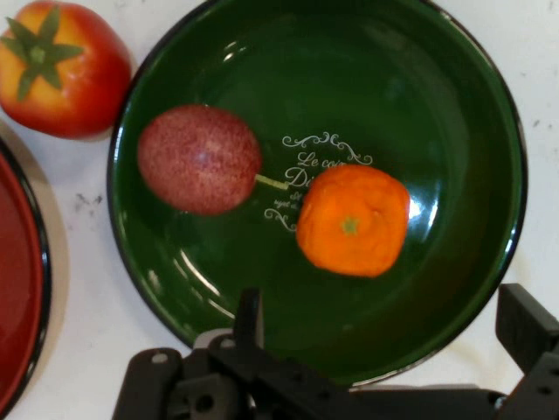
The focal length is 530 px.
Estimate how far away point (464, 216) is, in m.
0.303
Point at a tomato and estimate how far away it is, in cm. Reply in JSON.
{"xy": [59, 68], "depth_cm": 27.4}
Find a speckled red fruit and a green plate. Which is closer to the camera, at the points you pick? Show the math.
Speckled red fruit: at (199, 159), depth ≈ 26.7 cm
Green plate: at (455, 115), depth ≈ 30.1 cm
Compare the depths: 26.7 < 30.1
Closer: speckled red fruit
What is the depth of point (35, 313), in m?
0.307
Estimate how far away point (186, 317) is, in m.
0.308
